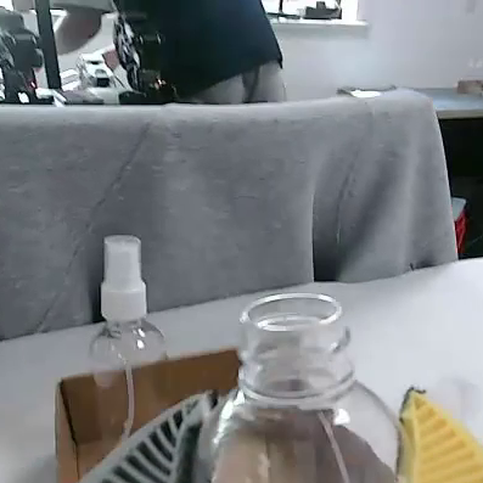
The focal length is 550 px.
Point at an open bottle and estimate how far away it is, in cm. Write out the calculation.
Location: (296, 415)
Edges: (211, 438), (398, 438)
Apparent span = 398 - 211 = 187 px
Actual span ≈ 3.5 cm
Depth = focal length × actual span / apparent span = 550 × 3.5 / 187 = 10.3 cm
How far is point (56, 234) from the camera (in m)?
0.45
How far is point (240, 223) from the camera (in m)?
0.50
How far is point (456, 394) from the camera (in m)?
0.38
